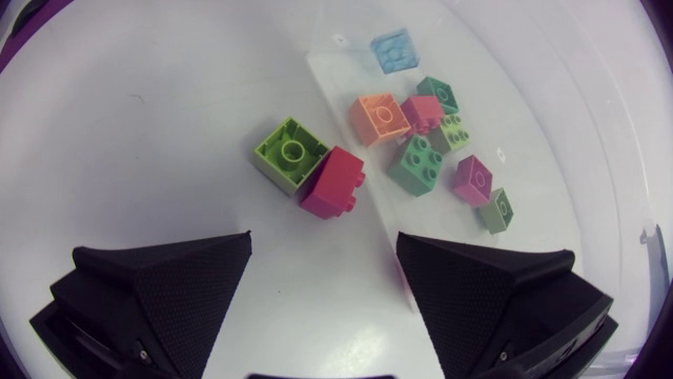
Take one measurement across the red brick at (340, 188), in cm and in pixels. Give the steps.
Physical size ≈ 2.1 cm
Edge pixels: (319, 176), (354, 197)
Size in pixels = √((354 - 319)² + (197 - 176)²) = 41 px
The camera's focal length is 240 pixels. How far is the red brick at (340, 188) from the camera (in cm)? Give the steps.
Distance = focal length × physical size / size in pixels = 240 × 2.1 / 41 = 12.3 cm
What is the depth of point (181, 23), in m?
0.159
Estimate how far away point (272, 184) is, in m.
0.144
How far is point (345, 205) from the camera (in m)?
0.122
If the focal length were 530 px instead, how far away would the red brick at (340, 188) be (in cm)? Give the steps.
Distance = focal length × physical size / size in pixels = 530 × 2.1 / 41 = 27.1 cm
